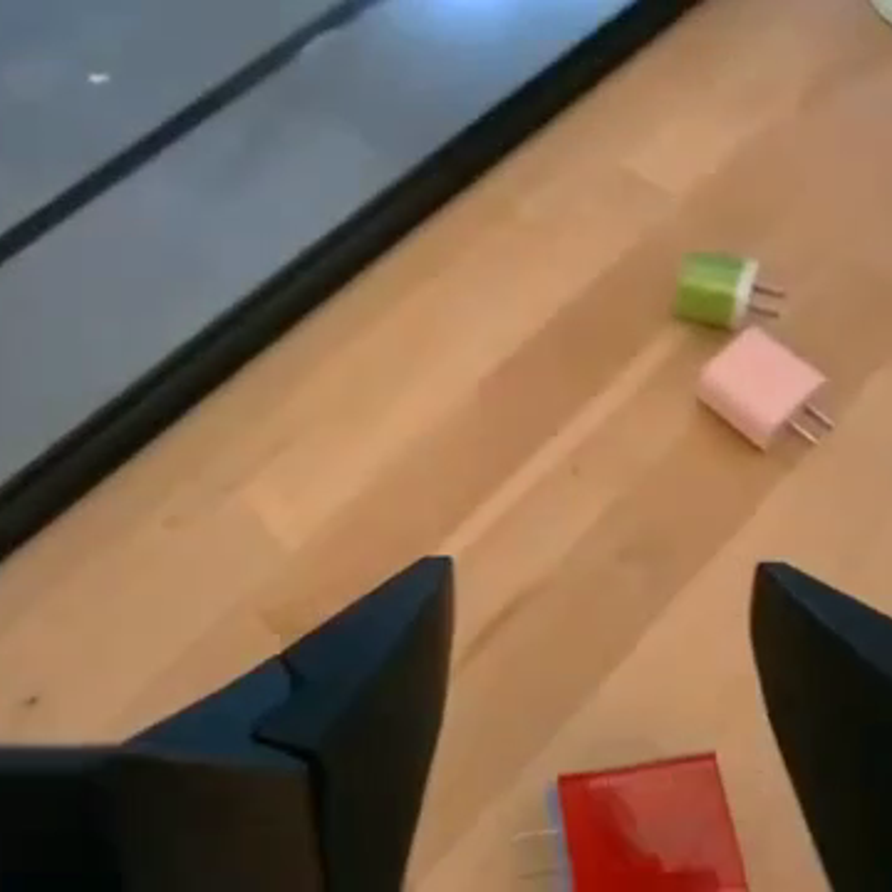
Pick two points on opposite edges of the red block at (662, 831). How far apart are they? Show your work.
True span ≈ 5.4 cm
Edge pixels: (569, 846), (731, 821)
Span in the image = √((731 − 569)² + (846 − 821)²) = 164 px
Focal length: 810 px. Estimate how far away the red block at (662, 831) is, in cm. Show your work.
Distance = focal length × true span ÷ span in the image = 810 × 5.4 ÷ 164 = 26.7 cm
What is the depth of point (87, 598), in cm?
36.4
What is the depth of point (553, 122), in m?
0.484
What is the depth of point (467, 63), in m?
1.788
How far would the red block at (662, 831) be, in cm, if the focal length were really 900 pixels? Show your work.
Distance = focal length × true span ÷ span in the image = 900 × 5.4 ÷ 164 = 29.6 cm
